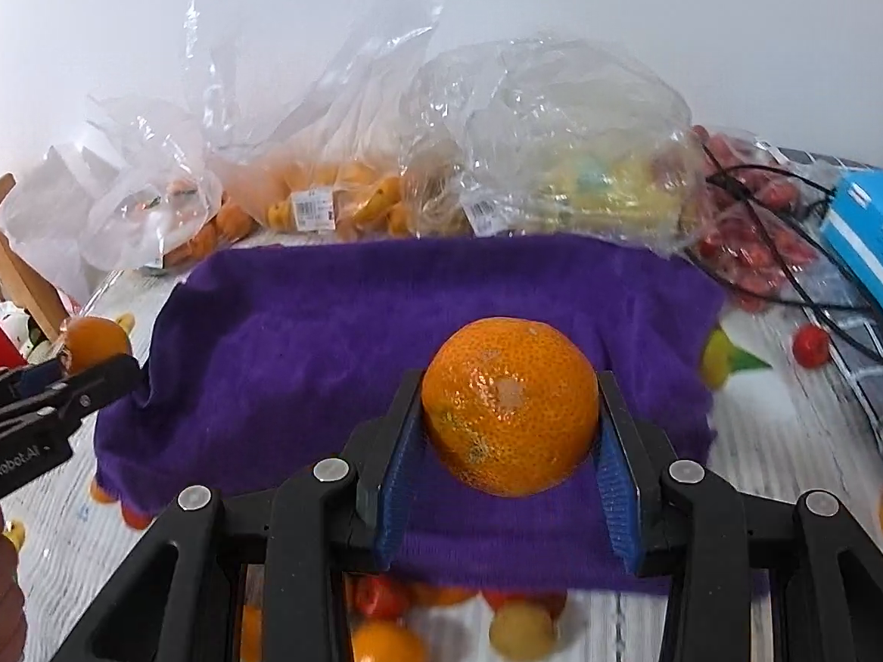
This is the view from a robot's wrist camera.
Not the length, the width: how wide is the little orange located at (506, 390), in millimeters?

Best guess: 39 mm.

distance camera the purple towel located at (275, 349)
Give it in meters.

0.294 m or so.

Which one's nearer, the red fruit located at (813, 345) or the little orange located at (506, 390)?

The little orange is in front.

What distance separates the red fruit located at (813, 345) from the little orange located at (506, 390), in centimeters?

Approximately 23.0 cm.

